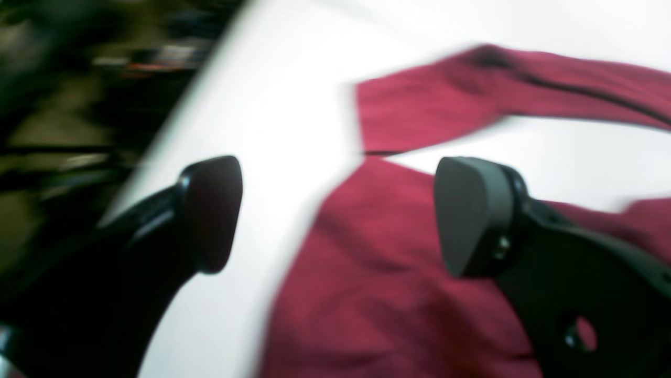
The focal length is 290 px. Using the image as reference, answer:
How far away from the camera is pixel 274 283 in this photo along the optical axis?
8.33 inches

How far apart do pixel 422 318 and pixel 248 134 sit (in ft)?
0.769

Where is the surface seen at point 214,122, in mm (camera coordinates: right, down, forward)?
(-143, -78, 319)

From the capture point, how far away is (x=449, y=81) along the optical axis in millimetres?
270

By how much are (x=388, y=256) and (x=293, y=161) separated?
0.407ft

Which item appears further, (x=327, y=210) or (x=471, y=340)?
(x=327, y=210)

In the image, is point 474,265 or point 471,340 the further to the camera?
point 471,340

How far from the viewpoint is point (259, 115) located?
307 millimetres

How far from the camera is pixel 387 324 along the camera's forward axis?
18.0 cm

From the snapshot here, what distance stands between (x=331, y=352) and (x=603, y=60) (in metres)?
0.321

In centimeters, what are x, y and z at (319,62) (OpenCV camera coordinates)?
(-2.5, -14.9, 32.8)

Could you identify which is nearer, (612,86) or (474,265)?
(474,265)

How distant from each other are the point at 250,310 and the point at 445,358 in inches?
5.24

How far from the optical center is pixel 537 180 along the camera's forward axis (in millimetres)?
203

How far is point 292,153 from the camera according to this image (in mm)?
270

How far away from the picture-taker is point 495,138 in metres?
0.229

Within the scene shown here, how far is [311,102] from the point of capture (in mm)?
298

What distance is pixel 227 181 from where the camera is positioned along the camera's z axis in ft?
0.287

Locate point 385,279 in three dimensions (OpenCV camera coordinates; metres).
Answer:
(0.030, 0.059, 0.195)

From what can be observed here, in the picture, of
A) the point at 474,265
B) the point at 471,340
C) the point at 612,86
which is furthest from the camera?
the point at 612,86

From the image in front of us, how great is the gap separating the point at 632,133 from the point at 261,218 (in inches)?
11.40

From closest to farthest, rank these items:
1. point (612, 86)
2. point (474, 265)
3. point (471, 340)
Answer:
point (474, 265) → point (471, 340) → point (612, 86)

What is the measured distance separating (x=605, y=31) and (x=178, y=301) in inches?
17.23
